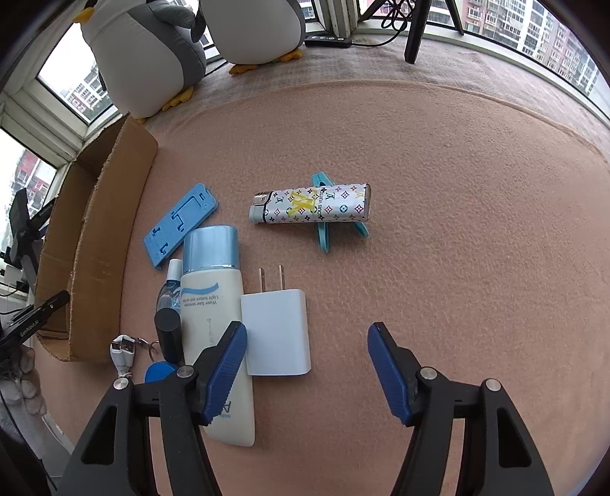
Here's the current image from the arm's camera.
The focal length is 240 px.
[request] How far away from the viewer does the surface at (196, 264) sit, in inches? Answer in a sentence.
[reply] Relative to the camera, the surface at (196, 264) sits at a depth of 5 inches.
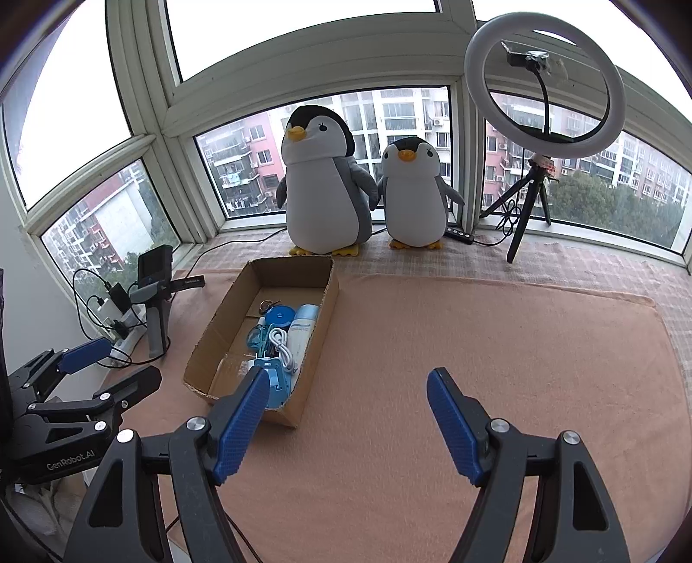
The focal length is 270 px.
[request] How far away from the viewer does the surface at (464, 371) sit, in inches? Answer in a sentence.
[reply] Relative to the camera, the surface at (464, 371) sits at a depth of 13 inches.
